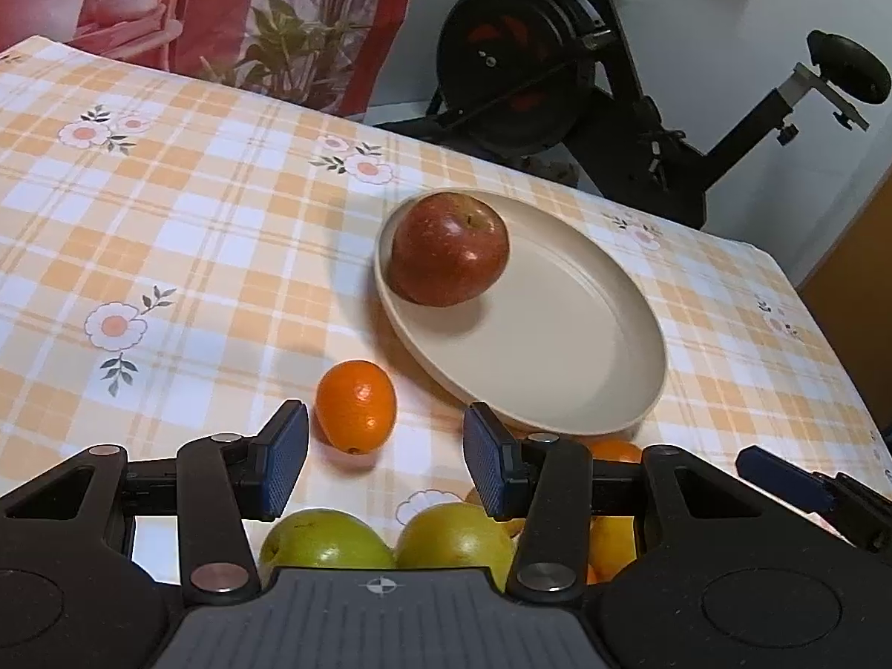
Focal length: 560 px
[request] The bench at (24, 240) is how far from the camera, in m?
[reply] Approximately 0.260 metres.
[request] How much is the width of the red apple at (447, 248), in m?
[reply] Approximately 0.065 metres.
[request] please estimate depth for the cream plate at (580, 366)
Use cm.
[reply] Approximately 31.9 centimetres.
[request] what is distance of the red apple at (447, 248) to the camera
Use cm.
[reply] Approximately 28.0 centimetres.
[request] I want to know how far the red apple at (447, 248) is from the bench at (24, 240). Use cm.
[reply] Approximately 23.2 centimetres.
